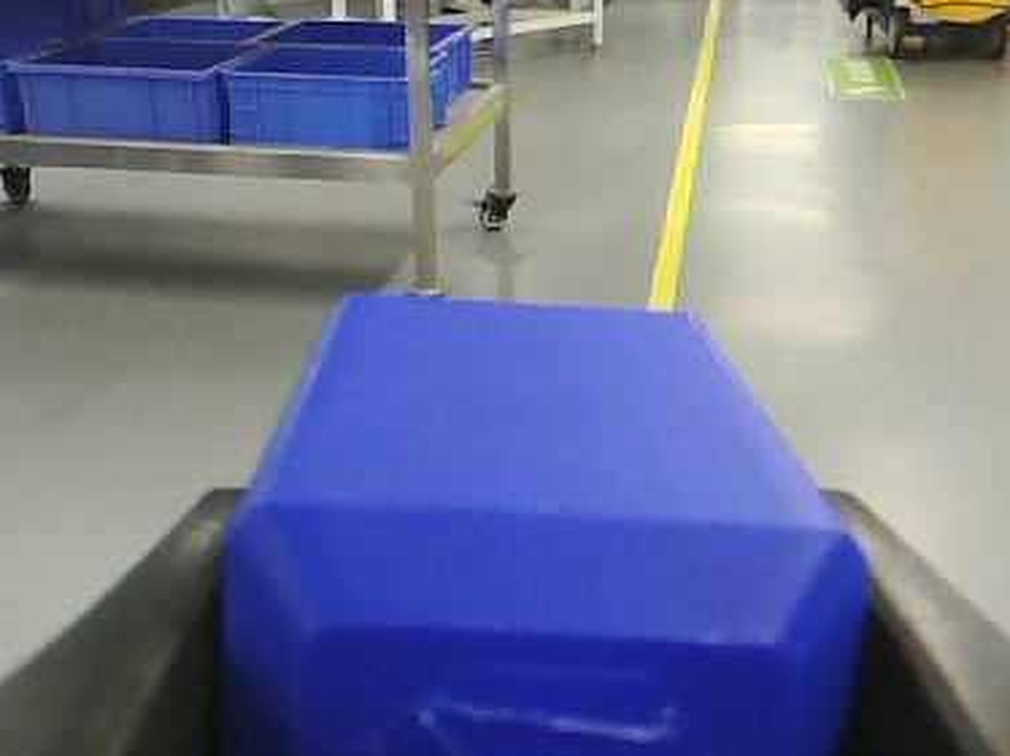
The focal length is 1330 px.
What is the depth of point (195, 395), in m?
2.54
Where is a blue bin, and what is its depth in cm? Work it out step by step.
Location: (541, 673)
Opposite edges: (224, 618), (862, 635)
Apparent span = sqrt((862 - 224)**2 + (635 - 618)**2) = 638 px
Physical span ~ 4.5 cm
Distance = focal length * physical span / apparent span = 1330 * 4.5 / 638 = 9.4 cm
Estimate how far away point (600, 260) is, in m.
3.24
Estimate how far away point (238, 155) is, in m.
2.75
